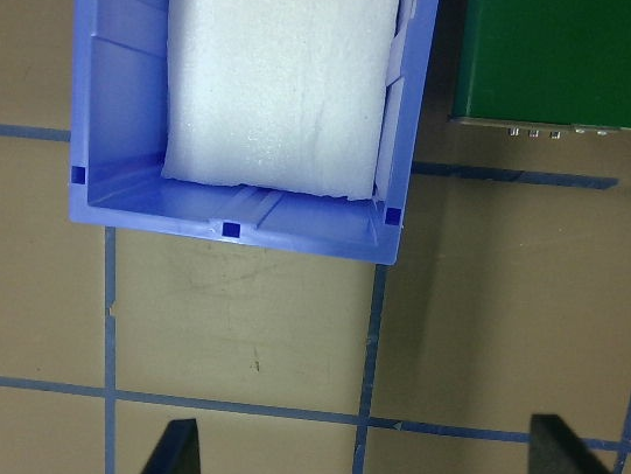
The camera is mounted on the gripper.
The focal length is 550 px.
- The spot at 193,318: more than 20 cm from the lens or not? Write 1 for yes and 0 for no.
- 1
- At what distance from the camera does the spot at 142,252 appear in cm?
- The camera is separated from the spot at 142,252 by 49.6 cm.
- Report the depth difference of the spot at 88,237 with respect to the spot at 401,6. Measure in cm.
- The spot at 88,237 sits deeper in the scene than the spot at 401,6, by 10.1 cm.
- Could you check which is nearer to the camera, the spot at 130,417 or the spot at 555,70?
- Between the spot at 555,70 and the spot at 130,417, the nearer to the camera turns out to be the spot at 555,70.
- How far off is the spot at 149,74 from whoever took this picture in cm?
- The distance between the camera and the spot at 149,74 comes out to 40.6 cm.
